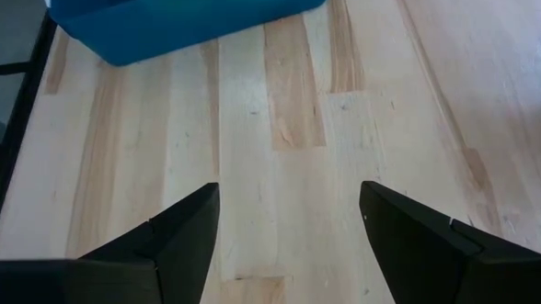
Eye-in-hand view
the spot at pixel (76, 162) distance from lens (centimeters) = 26.0
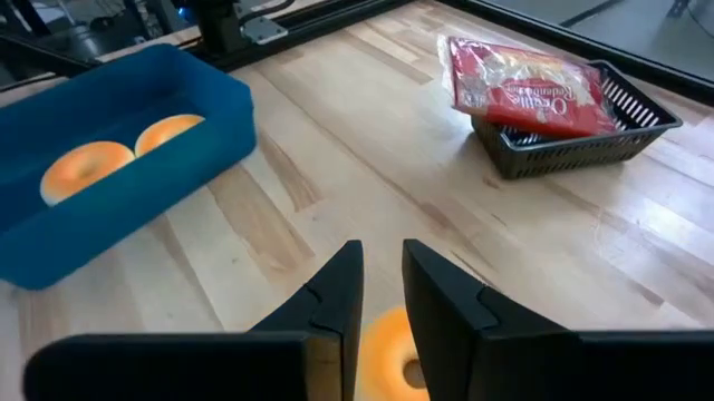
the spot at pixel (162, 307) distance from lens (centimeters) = 27.6
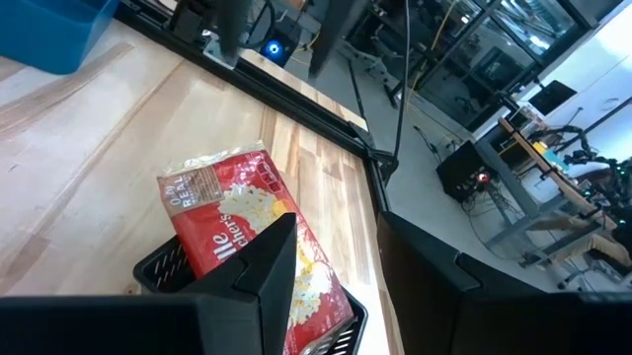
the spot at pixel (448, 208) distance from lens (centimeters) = 312.2
